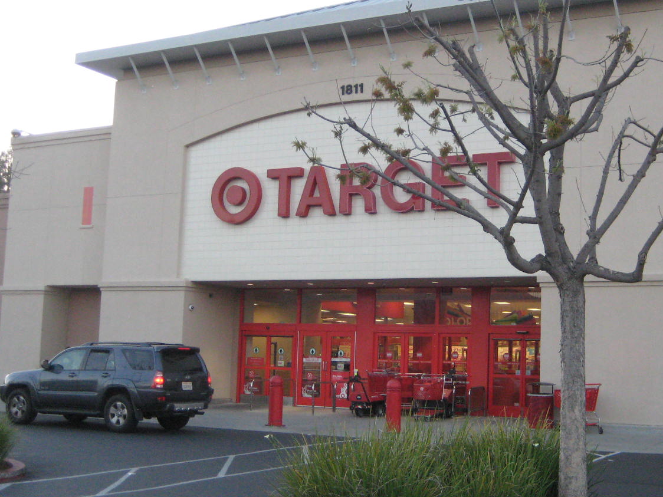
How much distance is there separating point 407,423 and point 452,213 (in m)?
13.5

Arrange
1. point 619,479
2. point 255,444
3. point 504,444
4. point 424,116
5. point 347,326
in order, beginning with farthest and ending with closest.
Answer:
point 347,326, point 424,116, point 255,444, point 619,479, point 504,444

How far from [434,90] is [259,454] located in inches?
337

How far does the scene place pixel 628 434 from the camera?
18.8 meters

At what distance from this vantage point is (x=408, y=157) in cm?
996

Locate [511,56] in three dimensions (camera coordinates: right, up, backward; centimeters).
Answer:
(175, 187, -862)

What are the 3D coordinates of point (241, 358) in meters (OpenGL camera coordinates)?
(-2.65, -3.25, -26.68)

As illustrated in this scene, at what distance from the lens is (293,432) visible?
62.5ft

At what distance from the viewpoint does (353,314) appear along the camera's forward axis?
25.2m

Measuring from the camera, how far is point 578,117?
1840cm

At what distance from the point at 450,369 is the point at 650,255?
6363 millimetres

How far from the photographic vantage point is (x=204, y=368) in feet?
63.3

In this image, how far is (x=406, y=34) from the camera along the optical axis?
879 inches

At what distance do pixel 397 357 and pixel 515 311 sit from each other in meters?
3.59

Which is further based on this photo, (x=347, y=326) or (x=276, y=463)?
(x=347, y=326)

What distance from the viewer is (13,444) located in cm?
1315

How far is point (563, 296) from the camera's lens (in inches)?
306

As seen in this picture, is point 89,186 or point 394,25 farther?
point 89,186

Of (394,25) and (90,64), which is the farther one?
(90,64)

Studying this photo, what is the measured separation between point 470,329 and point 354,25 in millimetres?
8409

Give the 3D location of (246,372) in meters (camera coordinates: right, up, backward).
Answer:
(-2.50, -3.65, -26.56)

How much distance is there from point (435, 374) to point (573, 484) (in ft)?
52.4

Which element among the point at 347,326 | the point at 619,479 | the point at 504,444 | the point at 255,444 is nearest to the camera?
the point at 504,444
